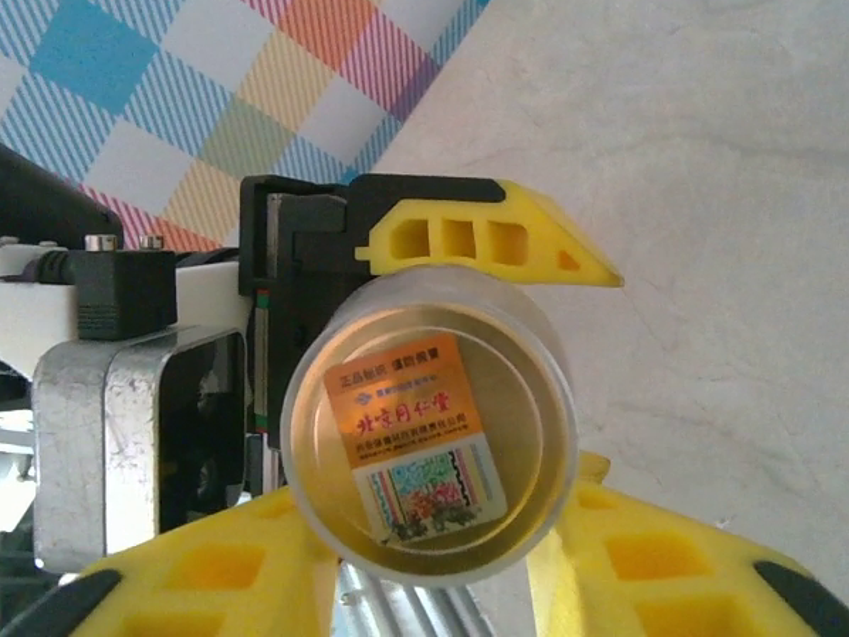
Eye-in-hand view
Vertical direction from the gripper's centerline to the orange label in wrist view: Up.
